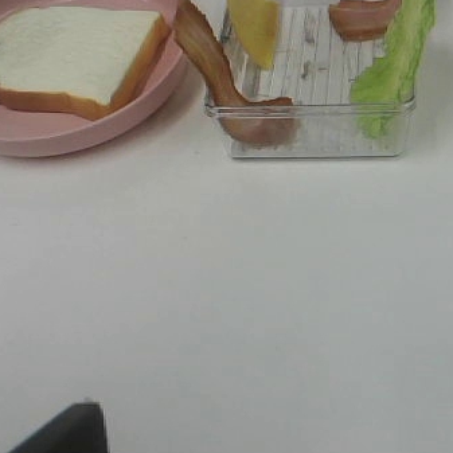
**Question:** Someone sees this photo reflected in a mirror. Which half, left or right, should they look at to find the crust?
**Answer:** right

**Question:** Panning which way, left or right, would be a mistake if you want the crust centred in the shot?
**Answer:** right

